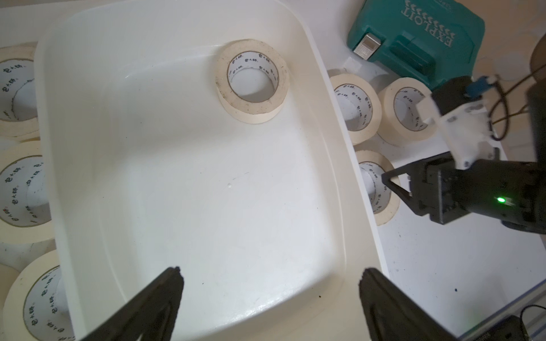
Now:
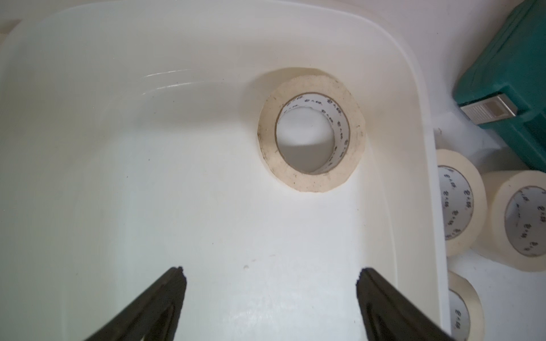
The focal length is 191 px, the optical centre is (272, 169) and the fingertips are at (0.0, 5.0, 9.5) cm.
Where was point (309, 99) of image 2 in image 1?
[247, 59]
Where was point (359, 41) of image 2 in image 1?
[265, 11]
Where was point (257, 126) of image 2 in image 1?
[215, 78]
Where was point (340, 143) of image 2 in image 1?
[275, 83]
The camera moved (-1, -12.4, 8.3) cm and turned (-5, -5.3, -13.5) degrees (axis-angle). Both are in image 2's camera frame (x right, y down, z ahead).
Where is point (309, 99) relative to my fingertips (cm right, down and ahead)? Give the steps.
In image 1: (247, 59)
Lens distortion: small, but non-square pixels can throw off triangulation
Depth by eye ≈ 21.3 cm
Right of the camera ≈ 4.2 cm
Down from the camera ≈ -7.3 cm
Offset = (right, down, depth) - fingertips = (4.2, -7.3, 21.3) - (0.0, 5.0, 9.5) = (4.2, -12.3, 11.8) cm
If I closed now, would that point be between the fingertips? no
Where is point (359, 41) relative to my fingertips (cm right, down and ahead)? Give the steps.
In image 1: (265, 11)
Lens distortion: small, but non-square pixels can throw off triangulation
Depth by eye ≈ 17.6 cm
Right of the camera ≈ 8.0 cm
Down from the camera ≈ -11.1 cm
Offset = (right, down, depth) - fingertips = (8.0, -11.1, 17.6) - (0.0, 5.0, 9.5) = (8.0, -16.1, 8.1) cm
If I closed now, would that point be between the fingertips? no
